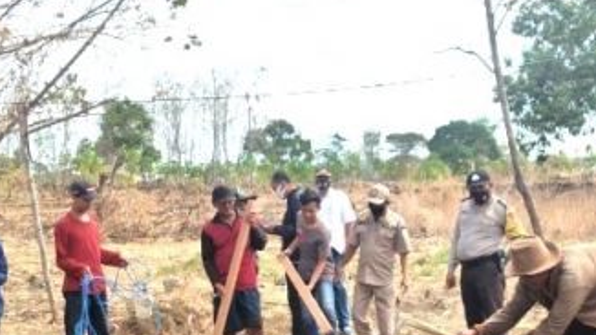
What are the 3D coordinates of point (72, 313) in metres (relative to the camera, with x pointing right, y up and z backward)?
(-1.55, -1.01, -6.14)

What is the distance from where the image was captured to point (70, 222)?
6106 mm

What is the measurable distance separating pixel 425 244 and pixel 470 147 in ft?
67.6

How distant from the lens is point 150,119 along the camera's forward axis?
27.9m

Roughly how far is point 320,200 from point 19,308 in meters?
4.87

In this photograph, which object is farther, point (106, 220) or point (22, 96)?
point (106, 220)

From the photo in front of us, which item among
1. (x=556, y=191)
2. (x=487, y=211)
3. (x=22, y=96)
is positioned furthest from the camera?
(x=556, y=191)

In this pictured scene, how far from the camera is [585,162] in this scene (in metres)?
24.4

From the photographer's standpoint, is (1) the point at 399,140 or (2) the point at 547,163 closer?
(2) the point at 547,163

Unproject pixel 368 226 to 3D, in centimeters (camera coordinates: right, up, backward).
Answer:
(55, -45, -682)

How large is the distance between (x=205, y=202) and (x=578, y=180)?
899 cm

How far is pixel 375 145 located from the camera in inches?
1256

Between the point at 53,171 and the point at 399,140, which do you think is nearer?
the point at 53,171

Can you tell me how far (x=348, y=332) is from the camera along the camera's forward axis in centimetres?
764

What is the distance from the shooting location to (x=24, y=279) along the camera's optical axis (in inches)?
497

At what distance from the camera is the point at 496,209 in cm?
606

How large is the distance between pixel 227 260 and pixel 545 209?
12.1 m

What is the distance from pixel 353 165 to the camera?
92.6 feet

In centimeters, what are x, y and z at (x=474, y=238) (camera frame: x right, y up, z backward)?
(122, -49, -606)

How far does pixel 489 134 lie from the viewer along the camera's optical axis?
123 ft

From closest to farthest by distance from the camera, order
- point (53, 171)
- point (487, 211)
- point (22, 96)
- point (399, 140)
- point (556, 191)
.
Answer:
1. point (487, 211)
2. point (22, 96)
3. point (556, 191)
4. point (53, 171)
5. point (399, 140)

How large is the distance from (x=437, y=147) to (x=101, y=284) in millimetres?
33634

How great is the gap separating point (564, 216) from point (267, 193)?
908 centimetres
